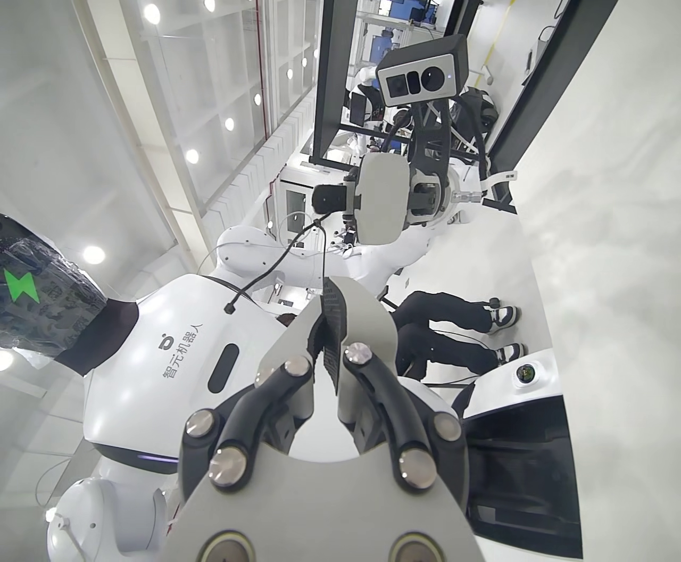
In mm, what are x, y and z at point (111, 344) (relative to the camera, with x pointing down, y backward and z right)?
(107, -355, -322)

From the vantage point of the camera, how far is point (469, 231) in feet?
5.841

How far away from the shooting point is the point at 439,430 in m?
0.065

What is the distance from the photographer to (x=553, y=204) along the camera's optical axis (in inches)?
13.49

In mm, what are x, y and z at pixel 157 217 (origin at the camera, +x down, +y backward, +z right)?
(-595, -2898, -2045)

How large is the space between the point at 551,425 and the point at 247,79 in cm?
467.2

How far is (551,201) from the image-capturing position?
1.134ft

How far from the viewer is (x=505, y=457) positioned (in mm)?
596

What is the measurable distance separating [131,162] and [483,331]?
10.694ft

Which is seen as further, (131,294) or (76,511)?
(131,294)

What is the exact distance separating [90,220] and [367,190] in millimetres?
3034

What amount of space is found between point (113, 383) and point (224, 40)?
13.535 ft

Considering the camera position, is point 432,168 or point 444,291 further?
point 444,291

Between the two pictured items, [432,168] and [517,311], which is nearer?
[432,168]

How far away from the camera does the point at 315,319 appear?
10.3cm

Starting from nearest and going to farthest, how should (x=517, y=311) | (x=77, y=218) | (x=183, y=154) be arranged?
(x=517, y=311), (x=77, y=218), (x=183, y=154)

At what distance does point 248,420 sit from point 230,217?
153.98 inches

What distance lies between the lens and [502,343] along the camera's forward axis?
1130mm

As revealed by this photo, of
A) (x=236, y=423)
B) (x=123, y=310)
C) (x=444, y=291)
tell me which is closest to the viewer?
(x=236, y=423)

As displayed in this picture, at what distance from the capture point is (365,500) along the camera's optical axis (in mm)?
52

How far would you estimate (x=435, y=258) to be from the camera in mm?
2292

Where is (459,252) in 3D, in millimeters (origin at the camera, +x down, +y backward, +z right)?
(-125, -1847, 903)

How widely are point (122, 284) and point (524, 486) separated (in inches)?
135.49
